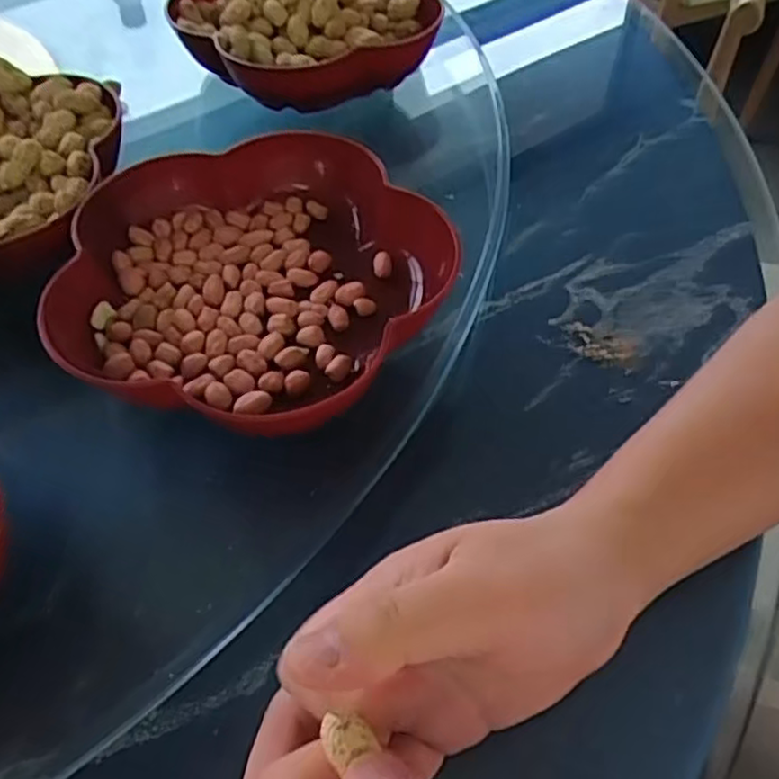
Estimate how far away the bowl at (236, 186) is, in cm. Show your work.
Opposite edges: (42, 290), (450, 287)
Physical span ≈ 19.8 cm
Span in the image = √((450 - 42)² + (290 - 287)²) = 408 px
Focal length ≈ 700 px
Distance from the camera = focal length · physical span / span in the image = 700 · 19.8 / 408 = 34.0 cm
